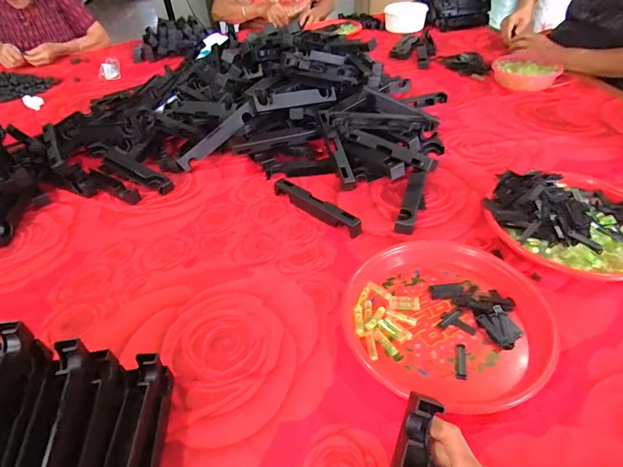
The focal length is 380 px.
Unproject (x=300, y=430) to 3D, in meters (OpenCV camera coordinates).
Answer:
(-0.013, 0.220, 0.427)

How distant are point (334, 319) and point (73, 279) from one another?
17.32 inches

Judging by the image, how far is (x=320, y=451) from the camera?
407mm

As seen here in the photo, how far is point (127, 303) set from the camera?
591mm

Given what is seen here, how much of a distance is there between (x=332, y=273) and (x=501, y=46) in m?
1.089

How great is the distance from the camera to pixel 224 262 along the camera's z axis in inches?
24.79

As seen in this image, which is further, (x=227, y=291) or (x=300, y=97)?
(x=300, y=97)

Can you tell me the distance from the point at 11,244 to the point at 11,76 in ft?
3.130

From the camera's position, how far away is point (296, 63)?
851 mm

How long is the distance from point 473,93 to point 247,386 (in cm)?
96.8

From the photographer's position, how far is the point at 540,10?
7.364ft

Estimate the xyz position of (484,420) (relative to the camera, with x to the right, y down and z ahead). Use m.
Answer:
(0.190, 0.205, 0.420)

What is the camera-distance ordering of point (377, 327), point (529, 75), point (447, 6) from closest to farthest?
point (377, 327), point (529, 75), point (447, 6)

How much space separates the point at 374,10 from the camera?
2.330 m

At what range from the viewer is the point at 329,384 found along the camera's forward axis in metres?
0.462

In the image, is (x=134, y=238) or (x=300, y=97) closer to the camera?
(x=134, y=238)

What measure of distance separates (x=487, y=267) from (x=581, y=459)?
242 mm

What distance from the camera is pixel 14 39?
1.635 m

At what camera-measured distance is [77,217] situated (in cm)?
74.8

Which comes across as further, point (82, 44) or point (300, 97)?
point (82, 44)

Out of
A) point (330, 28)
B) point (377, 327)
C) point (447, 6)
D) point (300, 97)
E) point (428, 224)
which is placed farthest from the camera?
point (330, 28)

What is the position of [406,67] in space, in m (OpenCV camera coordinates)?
(0.294, -0.515, 1.185)

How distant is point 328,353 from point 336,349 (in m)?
0.012
